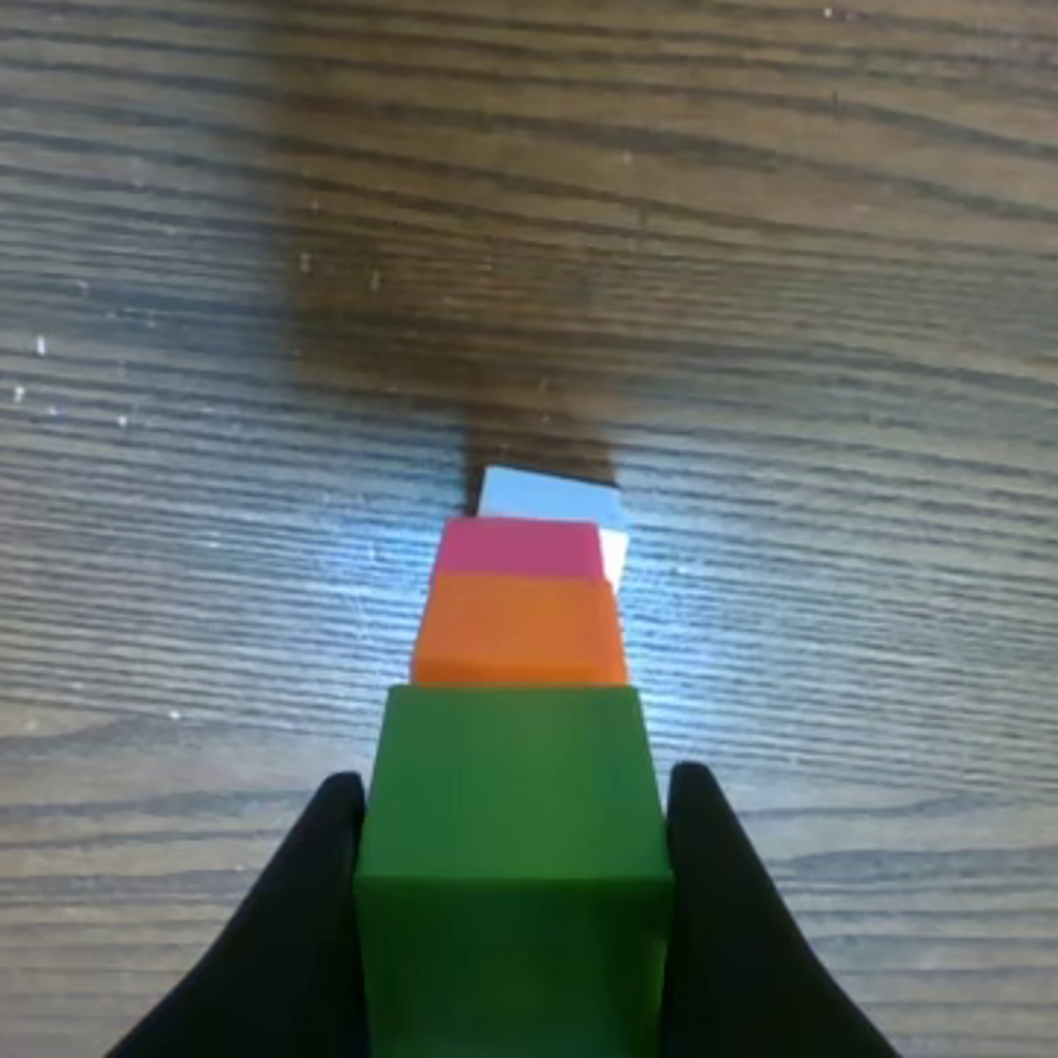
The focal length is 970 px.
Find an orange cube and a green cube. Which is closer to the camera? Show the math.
Orange cube: at (515, 630), depth: about 11.7 cm
Green cube: at (515, 862), depth: about 8.1 cm
Comparison: 8.1 < 11.7
Closer: green cube
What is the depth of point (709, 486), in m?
0.187
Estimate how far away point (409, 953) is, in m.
0.082
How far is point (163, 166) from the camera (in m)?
0.171
